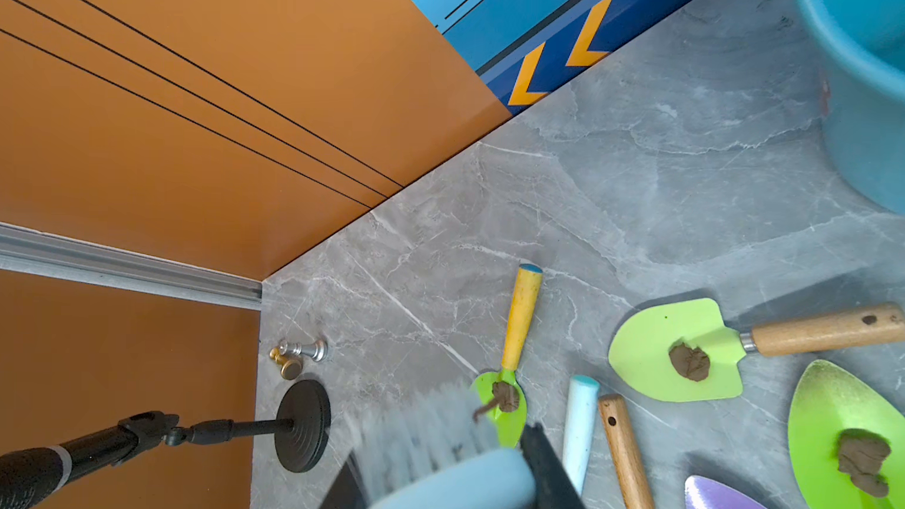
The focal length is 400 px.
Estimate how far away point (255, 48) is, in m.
0.397
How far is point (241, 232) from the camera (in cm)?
65.2
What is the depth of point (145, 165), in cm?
49.7
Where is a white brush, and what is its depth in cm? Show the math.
Location: (448, 486)
Edges: (365, 494), (534, 483)
Span in the image = sqrt((534 - 365)^2 + (494 - 483)^2) = 169 px
True span: about 3.1 cm
Distance from the camera = focal length * true span / span in the image = 400 * 3.1 / 169 = 7.3 cm
